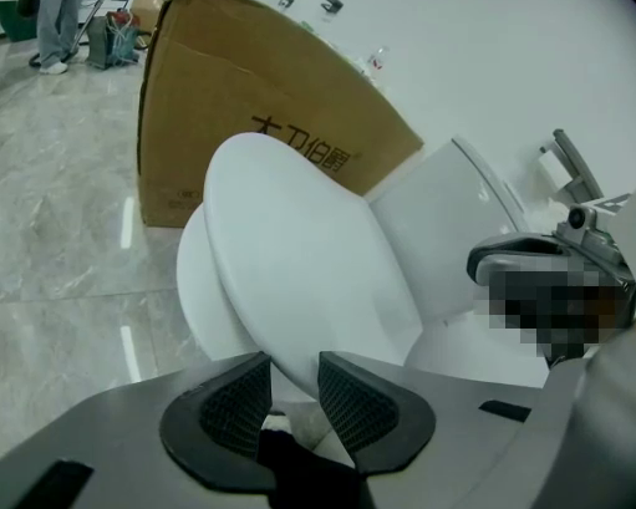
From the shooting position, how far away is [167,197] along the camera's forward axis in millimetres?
408

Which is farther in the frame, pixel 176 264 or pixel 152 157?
pixel 176 264

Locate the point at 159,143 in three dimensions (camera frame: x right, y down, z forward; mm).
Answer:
(-326, -242, 283)

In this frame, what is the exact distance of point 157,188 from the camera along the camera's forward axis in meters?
0.369

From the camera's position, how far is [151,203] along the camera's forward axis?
1.298ft

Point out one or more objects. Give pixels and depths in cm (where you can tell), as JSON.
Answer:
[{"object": "toilet lid", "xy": [300, 255]}, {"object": "marble floor", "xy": [26, 255]}, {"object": "cardboard box", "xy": [263, 107], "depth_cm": 33.0}]

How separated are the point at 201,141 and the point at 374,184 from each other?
2.130ft

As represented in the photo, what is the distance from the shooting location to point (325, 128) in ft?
1.450

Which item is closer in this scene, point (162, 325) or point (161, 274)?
point (162, 325)

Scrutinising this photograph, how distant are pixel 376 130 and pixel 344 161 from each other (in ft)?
0.454

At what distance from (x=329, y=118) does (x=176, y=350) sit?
2.370 ft

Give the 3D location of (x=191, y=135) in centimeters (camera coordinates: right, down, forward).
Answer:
(-26.1, -26.0, 30.6)

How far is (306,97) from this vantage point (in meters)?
0.345

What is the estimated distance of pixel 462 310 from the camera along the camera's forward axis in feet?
1.112

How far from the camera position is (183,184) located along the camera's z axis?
404mm

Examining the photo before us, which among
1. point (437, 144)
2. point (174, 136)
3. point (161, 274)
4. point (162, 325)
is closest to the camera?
point (174, 136)

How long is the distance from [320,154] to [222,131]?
0.283 metres

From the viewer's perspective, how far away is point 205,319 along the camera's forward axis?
14.0cm
